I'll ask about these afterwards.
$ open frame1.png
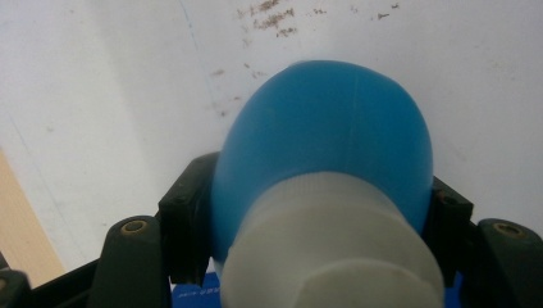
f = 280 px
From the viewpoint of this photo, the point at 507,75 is 20.5 cm away.
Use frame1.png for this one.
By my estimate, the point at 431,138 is 22.0 cm from the camera.
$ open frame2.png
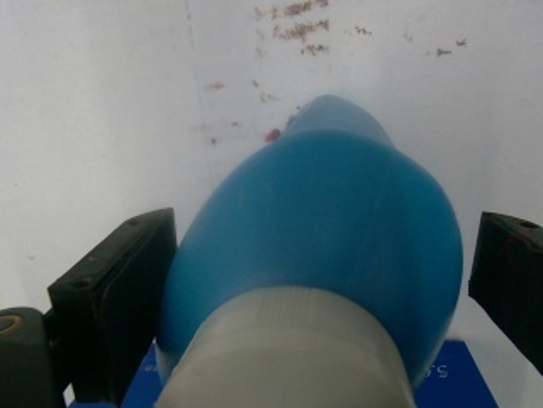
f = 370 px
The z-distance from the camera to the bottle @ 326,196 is 6.2 cm.
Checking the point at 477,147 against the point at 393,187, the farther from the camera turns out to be the point at 477,147.
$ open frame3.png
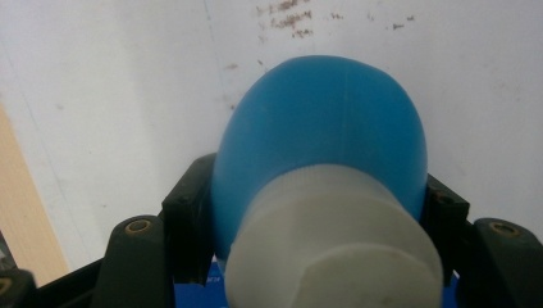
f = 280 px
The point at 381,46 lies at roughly 20.8 cm from the camera.
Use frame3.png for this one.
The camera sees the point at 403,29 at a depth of 20.4 cm.
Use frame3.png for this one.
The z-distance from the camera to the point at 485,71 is 20.6 cm.
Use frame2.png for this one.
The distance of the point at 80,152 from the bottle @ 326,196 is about 22.3 cm.
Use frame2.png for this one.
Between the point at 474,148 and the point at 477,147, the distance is 0.2 cm.
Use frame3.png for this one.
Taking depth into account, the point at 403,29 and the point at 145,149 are 23.1 cm apart.
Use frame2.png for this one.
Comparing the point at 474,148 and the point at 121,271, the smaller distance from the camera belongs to the point at 121,271.
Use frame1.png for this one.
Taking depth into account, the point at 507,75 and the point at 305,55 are 15.1 cm apart.
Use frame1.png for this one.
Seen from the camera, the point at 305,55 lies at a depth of 21.0 cm.
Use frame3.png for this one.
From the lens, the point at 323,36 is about 21.0 cm away.
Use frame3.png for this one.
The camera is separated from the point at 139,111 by 23.8 cm.
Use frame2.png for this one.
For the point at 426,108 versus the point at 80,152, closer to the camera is the point at 426,108.
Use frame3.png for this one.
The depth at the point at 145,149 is 24.7 cm.
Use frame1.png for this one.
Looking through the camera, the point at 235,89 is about 22.0 cm away.
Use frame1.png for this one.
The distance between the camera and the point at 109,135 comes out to 23.9 cm.
